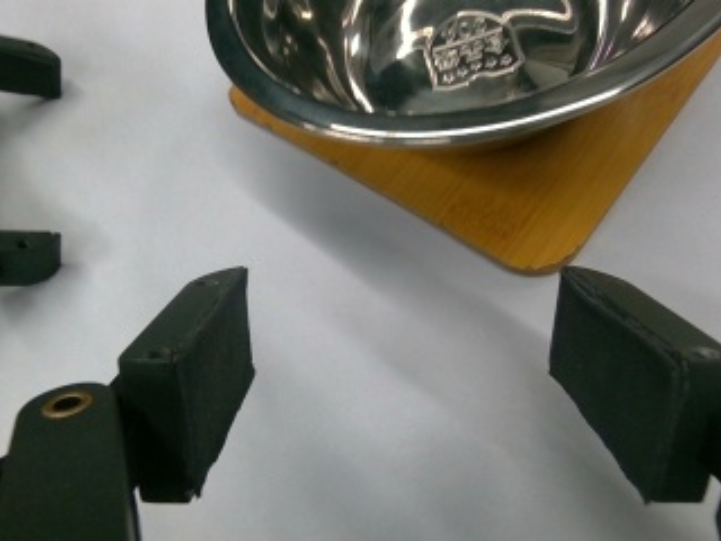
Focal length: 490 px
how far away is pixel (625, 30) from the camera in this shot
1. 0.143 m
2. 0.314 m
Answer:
1
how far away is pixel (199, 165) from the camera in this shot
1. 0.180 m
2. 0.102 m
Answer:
1
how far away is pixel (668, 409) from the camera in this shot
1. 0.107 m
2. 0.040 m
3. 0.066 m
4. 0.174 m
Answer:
3
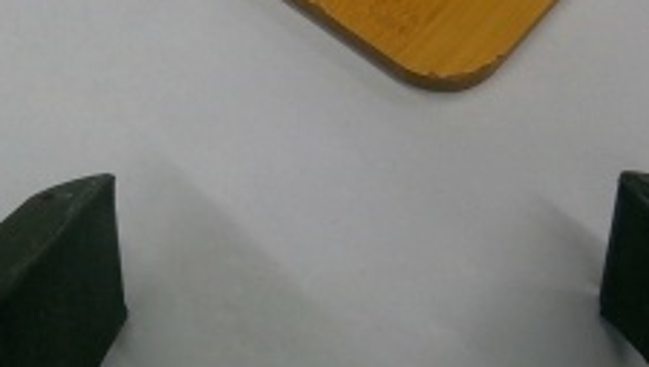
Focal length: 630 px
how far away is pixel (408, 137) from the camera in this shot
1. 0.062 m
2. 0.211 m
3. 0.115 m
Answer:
3
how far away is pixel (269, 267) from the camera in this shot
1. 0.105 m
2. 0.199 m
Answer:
1
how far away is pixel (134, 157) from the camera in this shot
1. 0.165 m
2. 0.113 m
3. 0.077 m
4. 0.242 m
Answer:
2
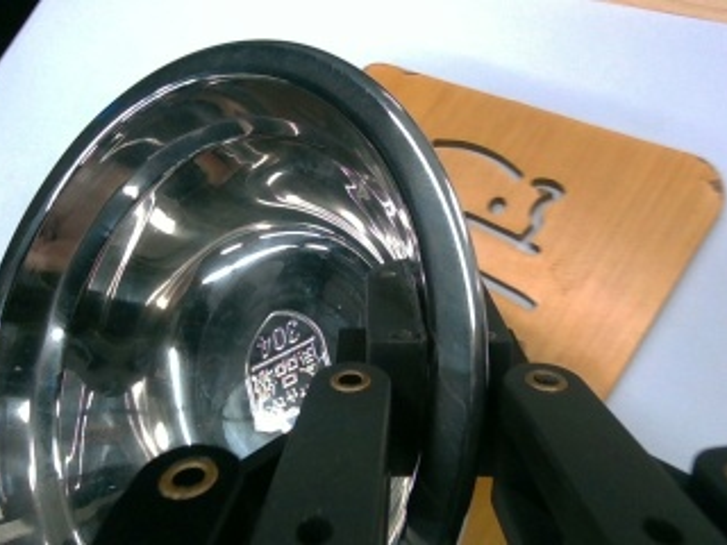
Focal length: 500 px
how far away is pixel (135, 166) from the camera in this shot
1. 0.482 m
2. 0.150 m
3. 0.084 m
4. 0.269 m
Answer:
2
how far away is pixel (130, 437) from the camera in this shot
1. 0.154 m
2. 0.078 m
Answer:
1
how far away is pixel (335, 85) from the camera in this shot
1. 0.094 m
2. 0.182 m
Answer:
1
